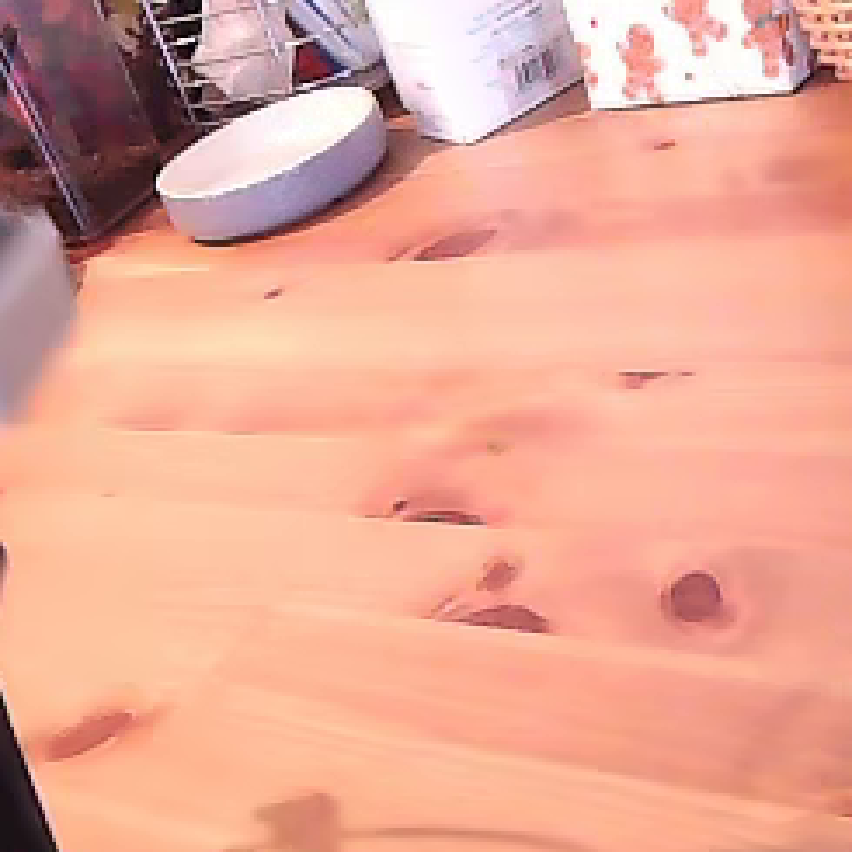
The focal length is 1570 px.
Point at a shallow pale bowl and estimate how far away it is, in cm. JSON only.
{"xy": [276, 158], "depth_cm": 87.3}
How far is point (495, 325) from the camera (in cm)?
63.3
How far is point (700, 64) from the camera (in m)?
0.74
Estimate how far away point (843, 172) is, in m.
0.64
